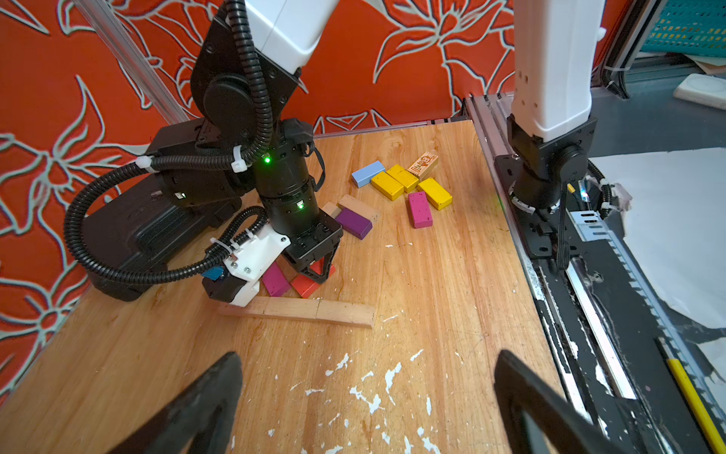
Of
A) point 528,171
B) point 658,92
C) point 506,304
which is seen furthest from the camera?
point 658,92

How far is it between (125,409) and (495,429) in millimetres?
436

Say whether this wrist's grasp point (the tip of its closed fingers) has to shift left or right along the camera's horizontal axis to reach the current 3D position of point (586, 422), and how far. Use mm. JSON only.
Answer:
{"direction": "right", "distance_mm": 56}

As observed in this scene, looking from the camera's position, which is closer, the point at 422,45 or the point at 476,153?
the point at 476,153

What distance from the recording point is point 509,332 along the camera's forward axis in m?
0.302

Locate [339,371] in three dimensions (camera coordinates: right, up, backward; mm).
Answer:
(-34, -172, -307)

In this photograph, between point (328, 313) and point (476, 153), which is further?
point (476, 153)

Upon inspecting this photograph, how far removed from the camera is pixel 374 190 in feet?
1.566

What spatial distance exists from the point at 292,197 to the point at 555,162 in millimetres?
302

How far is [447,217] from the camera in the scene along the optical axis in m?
0.415

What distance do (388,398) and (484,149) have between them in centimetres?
43.0

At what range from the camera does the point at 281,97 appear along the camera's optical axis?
0.196 metres

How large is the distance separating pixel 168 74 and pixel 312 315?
656mm

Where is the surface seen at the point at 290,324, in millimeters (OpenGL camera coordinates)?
(-106, -136, -352)

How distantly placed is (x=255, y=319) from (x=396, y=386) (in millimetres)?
213

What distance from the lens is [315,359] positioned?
0.319 metres

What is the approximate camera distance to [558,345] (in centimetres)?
28.8

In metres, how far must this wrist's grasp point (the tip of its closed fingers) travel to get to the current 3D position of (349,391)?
0.240

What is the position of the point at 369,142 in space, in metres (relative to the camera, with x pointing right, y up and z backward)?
(0.005, 0.159, -0.569)

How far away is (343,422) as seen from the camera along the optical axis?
27.6 centimetres

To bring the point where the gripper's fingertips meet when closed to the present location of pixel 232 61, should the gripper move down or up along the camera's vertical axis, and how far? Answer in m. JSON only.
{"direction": "up", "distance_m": 0.152}

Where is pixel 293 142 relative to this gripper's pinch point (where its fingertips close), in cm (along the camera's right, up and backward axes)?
(-6.8, 11.6, -13.9)

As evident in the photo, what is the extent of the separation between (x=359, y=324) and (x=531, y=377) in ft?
0.883

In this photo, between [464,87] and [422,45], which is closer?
[422,45]

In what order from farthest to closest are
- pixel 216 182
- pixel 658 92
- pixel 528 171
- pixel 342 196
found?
pixel 658 92
pixel 342 196
pixel 528 171
pixel 216 182

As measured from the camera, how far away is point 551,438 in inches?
2.62

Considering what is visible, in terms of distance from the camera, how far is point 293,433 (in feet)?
0.910
